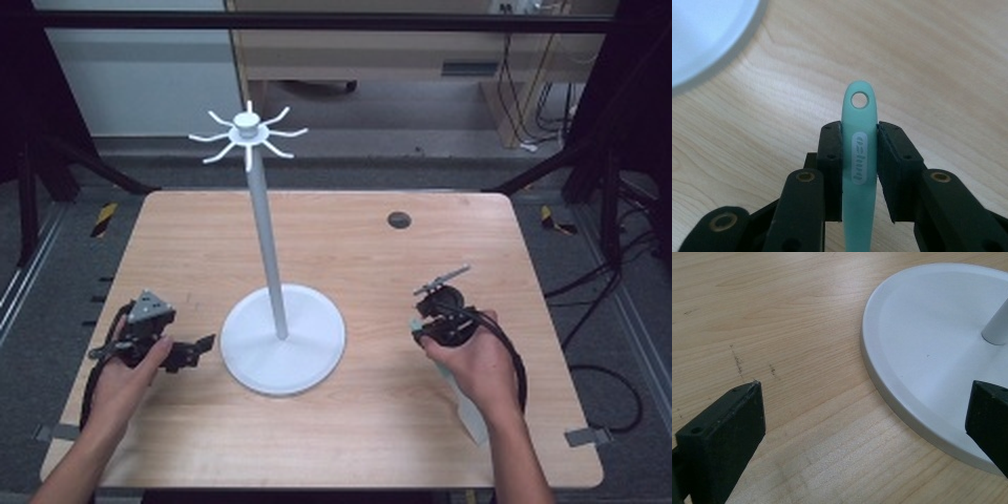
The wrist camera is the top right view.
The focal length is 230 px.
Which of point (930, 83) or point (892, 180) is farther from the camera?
point (930, 83)

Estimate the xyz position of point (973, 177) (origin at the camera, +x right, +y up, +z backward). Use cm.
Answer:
(9.6, -3.7, -16.4)

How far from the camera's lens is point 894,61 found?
180 mm

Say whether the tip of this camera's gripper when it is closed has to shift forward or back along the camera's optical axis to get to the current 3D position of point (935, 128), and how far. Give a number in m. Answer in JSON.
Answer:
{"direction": "forward", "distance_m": 0.058}

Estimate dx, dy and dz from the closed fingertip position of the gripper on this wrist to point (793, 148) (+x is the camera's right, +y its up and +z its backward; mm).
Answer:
(-43, -10, -55)

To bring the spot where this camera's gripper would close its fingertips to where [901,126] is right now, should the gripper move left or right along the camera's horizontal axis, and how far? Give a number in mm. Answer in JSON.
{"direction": "right", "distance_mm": 37}

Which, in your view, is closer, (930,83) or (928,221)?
(928,221)

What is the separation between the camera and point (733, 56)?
0.587 feet

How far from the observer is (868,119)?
0.100 m

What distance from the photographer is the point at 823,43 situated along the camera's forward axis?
183mm

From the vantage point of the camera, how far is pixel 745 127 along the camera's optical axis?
0.559ft

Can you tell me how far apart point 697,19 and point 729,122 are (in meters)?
0.085

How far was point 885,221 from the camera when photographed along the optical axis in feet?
0.518

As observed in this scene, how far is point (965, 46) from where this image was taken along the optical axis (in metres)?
0.183

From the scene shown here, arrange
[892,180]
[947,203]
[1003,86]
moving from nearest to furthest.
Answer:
[947,203] → [892,180] → [1003,86]

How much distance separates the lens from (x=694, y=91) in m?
0.175

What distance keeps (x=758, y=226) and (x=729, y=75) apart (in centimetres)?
14.7

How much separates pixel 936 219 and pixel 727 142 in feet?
0.507

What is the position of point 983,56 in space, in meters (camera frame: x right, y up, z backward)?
(0.115, 0.056, -0.181)

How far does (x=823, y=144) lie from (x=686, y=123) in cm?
13.9

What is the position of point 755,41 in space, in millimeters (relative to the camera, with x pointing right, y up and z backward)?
(-68, 68, -183)

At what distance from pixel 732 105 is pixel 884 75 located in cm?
11.9

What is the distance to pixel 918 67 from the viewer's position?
0.179m

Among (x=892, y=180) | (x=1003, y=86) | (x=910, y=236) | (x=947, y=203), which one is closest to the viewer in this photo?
(x=947, y=203)

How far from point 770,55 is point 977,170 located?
0.180m

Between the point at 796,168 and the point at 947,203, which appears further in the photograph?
the point at 796,168

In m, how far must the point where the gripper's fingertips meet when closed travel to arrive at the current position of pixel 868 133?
0.012
